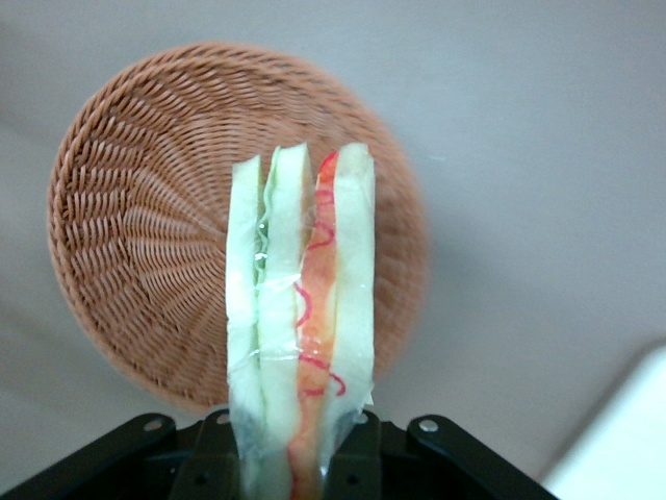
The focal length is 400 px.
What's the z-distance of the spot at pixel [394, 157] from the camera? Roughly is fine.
The spot at pixel [394, 157] sits about 269 mm away.
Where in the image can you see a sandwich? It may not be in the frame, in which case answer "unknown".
[303, 314]
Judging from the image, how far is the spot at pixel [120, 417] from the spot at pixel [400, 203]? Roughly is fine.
About 369 mm apart.
